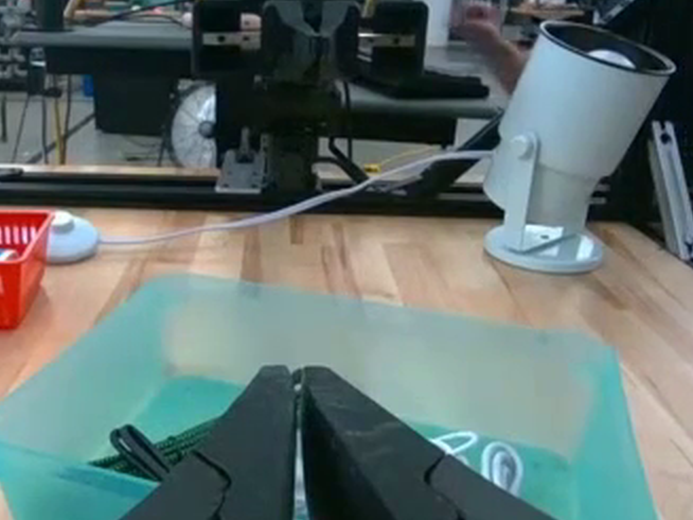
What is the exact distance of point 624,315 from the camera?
0.52m

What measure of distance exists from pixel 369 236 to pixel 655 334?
221mm

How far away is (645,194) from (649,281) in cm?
16.5

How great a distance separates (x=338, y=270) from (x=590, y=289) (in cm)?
19.1

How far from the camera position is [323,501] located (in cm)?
8.7

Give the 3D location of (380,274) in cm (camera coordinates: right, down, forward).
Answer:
(2.3, 1.2, 53.3)

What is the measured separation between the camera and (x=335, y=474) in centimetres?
8.1

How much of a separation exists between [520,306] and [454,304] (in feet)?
0.16

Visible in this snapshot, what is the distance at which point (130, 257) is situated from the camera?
1.706 feet

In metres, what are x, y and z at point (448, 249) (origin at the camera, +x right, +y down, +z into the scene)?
(0.081, -0.008, 0.587)

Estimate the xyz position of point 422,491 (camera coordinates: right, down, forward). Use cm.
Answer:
(0.7, 2.2, 6.7)

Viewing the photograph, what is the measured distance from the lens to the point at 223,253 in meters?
0.54

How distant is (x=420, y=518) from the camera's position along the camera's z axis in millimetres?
62

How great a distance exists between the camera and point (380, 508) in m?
0.07

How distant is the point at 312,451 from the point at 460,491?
2.6 cm

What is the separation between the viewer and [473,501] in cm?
6.6

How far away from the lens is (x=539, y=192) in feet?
1.95
